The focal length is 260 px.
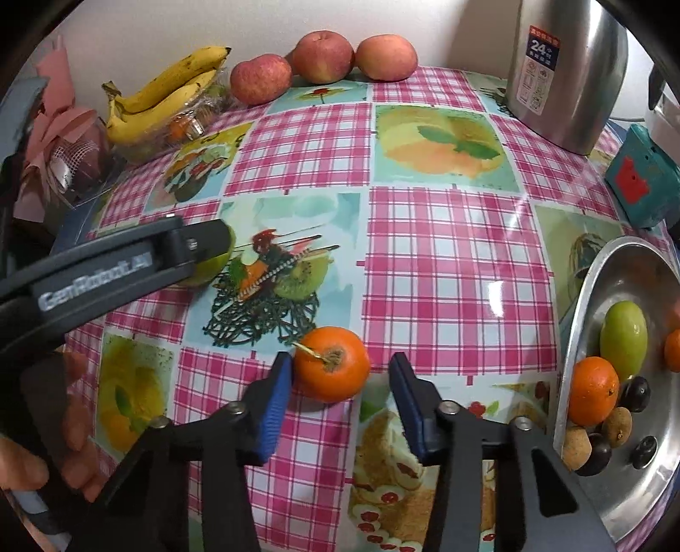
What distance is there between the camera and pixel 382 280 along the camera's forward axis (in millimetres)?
148

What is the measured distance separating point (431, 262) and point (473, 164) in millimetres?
99

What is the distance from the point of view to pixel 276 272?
6.40 inches

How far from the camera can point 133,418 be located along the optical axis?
14.3cm

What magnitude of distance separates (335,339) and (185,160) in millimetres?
278

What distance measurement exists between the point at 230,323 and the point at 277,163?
137mm

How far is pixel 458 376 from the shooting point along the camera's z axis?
0.403 feet

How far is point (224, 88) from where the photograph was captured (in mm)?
252

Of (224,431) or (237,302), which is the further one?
(237,302)

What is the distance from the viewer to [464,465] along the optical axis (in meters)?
0.050

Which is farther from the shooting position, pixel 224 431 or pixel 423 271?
pixel 423 271

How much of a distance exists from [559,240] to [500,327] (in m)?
0.089

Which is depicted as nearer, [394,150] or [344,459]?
[344,459]

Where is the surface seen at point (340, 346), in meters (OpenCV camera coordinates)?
(0.001, 0.024, 0.113)

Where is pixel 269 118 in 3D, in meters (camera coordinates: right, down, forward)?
(-0.076, -0.191, 0.232)

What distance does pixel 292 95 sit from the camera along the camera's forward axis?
0.825 ft

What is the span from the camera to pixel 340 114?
211 mm

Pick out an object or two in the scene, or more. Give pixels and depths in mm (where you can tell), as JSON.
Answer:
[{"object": "metal bowl", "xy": [595, 293]}, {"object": "fruit", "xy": [211, 266]}, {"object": "orange", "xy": [332, 368], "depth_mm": 107}, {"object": "teal box", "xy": [642, 178]}, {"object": "steel kettle", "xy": [565, 72]}]
